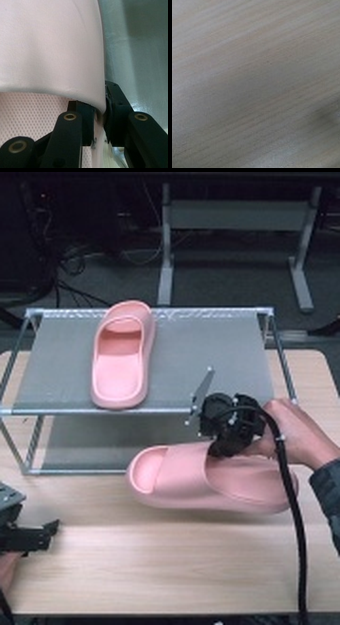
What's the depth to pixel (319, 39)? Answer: 127 mm
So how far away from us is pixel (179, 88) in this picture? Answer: 103 mm
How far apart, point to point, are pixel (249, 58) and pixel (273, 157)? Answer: 48 mm
